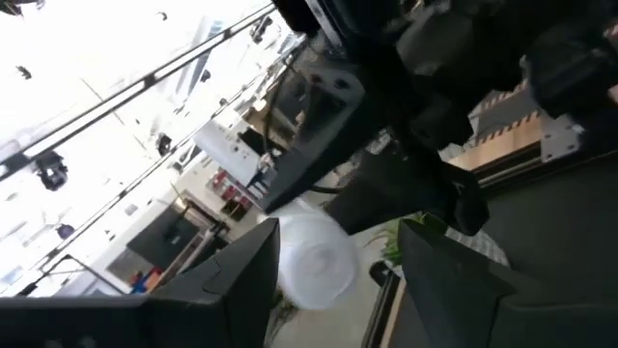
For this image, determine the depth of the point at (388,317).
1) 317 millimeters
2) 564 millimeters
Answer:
2) 564 millimeters
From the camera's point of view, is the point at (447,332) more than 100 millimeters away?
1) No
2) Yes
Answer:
1) No
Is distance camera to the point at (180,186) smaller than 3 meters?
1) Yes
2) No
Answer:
2) No
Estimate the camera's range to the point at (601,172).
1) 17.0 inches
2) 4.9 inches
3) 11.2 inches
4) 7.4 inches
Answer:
1) 17.0 inches
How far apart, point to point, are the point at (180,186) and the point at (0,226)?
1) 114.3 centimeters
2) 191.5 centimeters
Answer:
2) 191.5 centimeters
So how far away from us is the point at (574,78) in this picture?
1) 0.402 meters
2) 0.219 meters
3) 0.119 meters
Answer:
1) 0.402 meters
